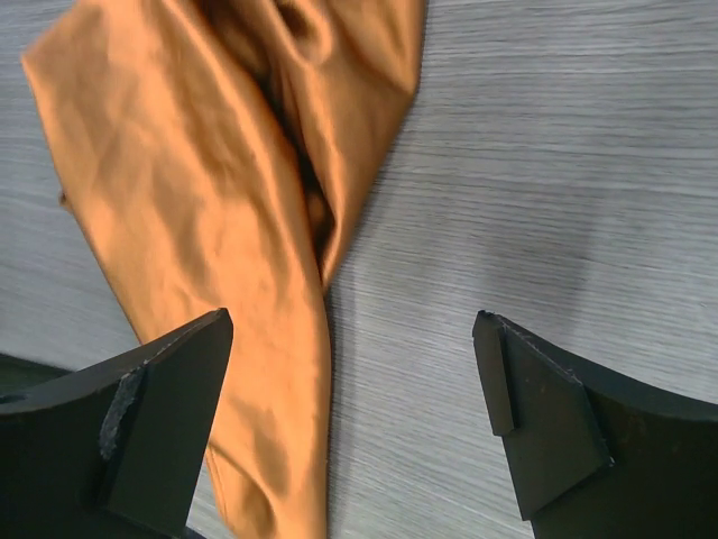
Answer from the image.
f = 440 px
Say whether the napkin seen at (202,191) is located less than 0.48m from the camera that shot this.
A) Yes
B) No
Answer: A
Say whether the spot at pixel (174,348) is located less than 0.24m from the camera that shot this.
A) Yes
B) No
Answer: A
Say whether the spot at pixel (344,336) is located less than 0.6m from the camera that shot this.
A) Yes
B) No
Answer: A
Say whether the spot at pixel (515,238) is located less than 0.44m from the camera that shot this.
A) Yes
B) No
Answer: A
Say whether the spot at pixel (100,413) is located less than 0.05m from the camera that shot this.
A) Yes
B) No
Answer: B
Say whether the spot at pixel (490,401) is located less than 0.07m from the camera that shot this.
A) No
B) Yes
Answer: A
